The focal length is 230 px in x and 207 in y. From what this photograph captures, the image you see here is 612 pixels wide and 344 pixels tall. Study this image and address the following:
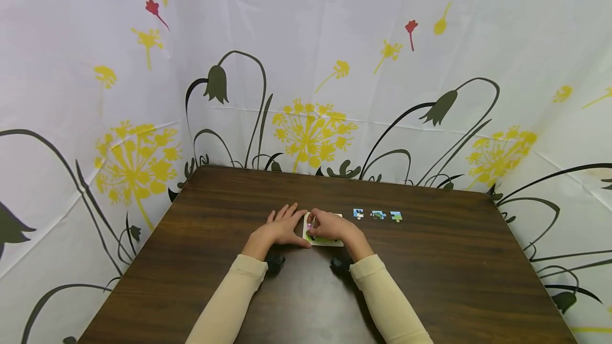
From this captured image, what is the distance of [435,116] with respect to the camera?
65.6 centimetres

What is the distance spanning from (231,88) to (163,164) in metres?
0.294

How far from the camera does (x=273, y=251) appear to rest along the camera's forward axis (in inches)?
22.37

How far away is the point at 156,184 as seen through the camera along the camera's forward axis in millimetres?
639

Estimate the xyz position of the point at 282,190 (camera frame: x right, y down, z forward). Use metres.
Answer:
(-0.107, 0.063, 0.753)

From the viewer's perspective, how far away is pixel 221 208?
675mm

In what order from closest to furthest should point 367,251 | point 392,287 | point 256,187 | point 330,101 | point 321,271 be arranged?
point 392,287, point 367,251, point 321,271, point 330,101, point 256,187

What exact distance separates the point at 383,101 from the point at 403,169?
0.903 feet

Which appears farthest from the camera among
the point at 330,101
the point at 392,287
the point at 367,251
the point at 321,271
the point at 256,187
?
the point at 256,187

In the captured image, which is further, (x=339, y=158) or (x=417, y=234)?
(x=339, y=158)

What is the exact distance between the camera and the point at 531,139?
27.56 inches

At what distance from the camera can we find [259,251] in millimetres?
494

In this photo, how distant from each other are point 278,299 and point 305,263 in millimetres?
106

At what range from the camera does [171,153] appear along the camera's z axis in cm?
63.4

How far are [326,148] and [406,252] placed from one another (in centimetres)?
40.2

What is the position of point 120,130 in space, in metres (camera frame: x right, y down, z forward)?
(-0.433, -0.103, 0.518)

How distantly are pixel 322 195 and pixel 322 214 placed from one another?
0.166 metres

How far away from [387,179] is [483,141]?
0.307 m

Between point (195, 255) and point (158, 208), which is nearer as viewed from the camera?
point (195, 255)

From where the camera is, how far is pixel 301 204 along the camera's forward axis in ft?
2.348

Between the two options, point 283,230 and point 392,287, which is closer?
point 392,287

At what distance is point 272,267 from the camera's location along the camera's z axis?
0.531 metres

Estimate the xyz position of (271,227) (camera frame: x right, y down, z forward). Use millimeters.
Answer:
(-101, 139, 528)
